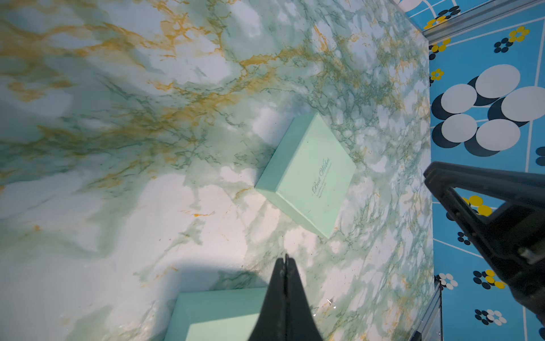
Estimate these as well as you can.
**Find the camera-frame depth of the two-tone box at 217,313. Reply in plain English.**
It's roughly 14.0 centimetres from the lens.

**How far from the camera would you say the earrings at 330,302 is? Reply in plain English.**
Depth: 26.7 centimetres.

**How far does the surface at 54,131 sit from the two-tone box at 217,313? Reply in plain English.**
Estimated: 15.0 centimetres.

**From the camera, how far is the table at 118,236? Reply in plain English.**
Maybe 12.8 centimetres.

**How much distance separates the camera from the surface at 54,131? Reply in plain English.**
It's 11.0 centimetres away.

